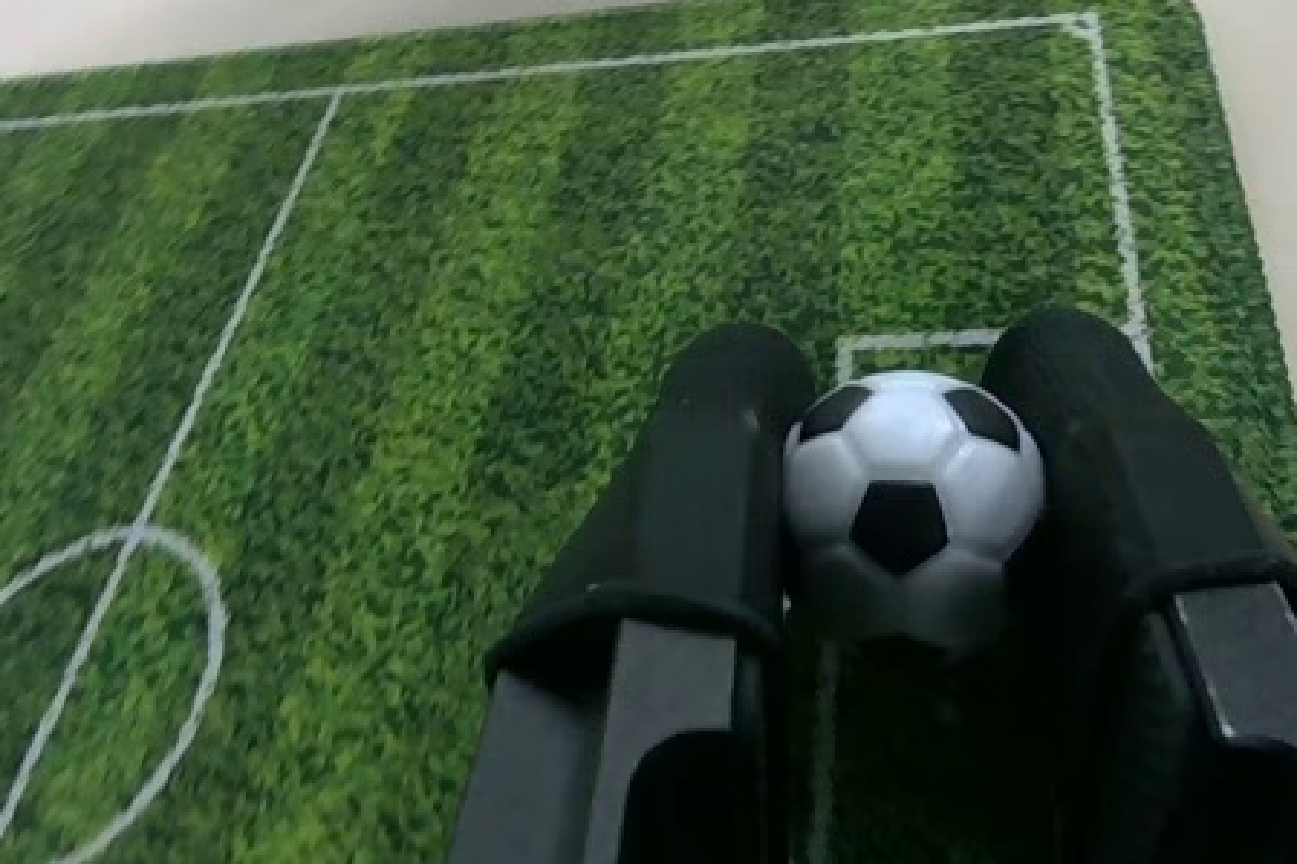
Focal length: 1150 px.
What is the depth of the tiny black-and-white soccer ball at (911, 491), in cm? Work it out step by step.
Physical span ≈ 1.8 cm
Edges: (893, 633), (927, 375)
Span in pixels = √((927 − 893)² + (633 − 375)²) = 260 px
Distance = focal length × physical span ÷ span in pixels = 1150 × 1.8 ÷ 260 = 8.0 cm
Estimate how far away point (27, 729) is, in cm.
10.8
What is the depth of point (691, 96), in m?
0.148
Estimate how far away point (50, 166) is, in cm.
16.7
